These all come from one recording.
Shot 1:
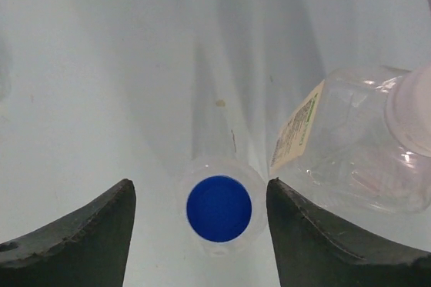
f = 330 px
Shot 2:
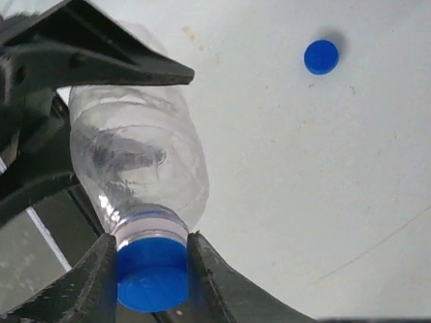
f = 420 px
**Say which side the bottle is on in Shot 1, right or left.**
right

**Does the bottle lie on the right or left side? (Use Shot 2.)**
left

